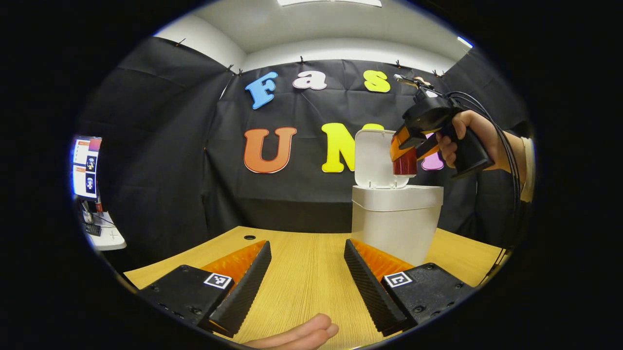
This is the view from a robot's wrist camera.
point [252, 194] depth (from camera) (cm) = 74.0
measured distance point [291, 213] to point [393, 179] (cm) = 49.2
closest to lens, point [393, 179] or point [291, 213] = point [393, 179]
lens-to-point [207, 196] distance (cm) = 72.7
nearer item, point [403, 254] vs point [332, 74] = point [403, 254]
est. distance point [403, 254] to point [252, 194] (cm) = 69.6
range point [332, 74] to point [207, 196] (cm) = 117.1
point [205, 100] z distance from camera (cm) = 65.5
